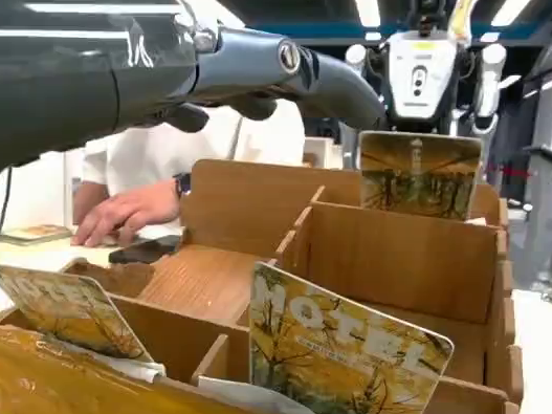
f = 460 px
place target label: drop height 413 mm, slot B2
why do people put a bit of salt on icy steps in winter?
Salt lowers the freezing point of water, so the ice melts and the steps get less slippery.
What distance is there between the box at x=376, y=256 and pixel x=261, y=235?
0.084m.
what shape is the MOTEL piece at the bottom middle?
Flat rectangle with rounded corners
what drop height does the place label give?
The label gives a drop height of 413 mm.
What is the Euclidean distance between pixel x=450, y=186 and pixel x=438, y=174?
0.009m.
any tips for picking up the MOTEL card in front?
Pinch it lightly by its exposed top edge and lift straight up so it doesn't bend or snag on the divider.
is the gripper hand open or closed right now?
Can't say for sure, one finger is stretched out but the rest of the hand isn't clear enough to tell.
How distant is pixel x=241, y=179 from pixel x=449, y=42?
1.877m.
Depth estimate for pixel x=241, y=179, please.
0.298m.
